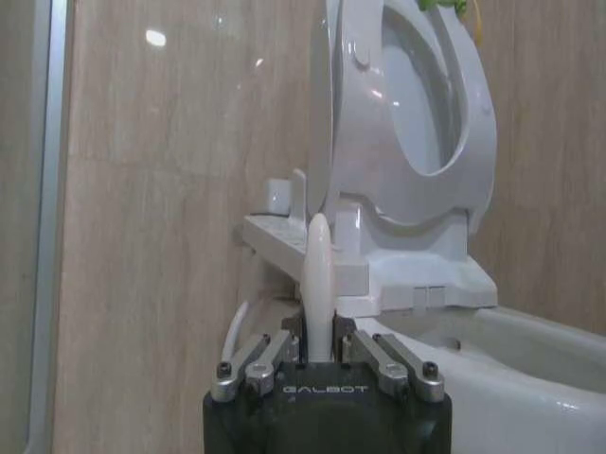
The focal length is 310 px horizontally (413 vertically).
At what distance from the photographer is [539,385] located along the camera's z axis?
265mm

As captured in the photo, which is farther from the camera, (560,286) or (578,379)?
(560,286)

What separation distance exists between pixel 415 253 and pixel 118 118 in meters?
0.666

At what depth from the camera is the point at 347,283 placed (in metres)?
0.309

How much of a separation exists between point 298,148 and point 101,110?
46.7cm

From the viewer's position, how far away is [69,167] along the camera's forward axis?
63.3 centimetres

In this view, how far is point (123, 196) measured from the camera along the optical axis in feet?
2.211

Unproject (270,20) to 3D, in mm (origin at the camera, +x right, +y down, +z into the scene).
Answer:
(-95, -430, 834)

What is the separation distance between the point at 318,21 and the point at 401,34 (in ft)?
0.801

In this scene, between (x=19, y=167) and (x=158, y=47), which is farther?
(x=158, y=47)

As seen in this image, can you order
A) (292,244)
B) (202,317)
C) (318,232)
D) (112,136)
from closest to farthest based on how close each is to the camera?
1. (318,232)
2. (292,244)
3. (112,136)
4. (202,317)

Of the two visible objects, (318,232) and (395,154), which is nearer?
(318,232)

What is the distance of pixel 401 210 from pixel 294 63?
1.608ft

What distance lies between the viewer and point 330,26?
49.4cm

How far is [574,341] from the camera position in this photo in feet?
1.461

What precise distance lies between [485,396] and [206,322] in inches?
24.82

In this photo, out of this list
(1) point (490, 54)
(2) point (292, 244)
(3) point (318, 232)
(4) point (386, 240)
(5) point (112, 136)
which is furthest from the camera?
(1) point (490, 54)

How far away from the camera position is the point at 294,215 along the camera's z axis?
23.13 inches

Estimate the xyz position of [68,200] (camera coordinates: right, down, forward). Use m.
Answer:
(-0.487, -0.047, 0.631)

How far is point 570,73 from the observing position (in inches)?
30.46

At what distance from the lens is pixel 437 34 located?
0.626 m

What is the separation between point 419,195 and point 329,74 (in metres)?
0.234

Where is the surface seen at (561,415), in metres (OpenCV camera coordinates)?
(0.201, 0.109, 0.239)
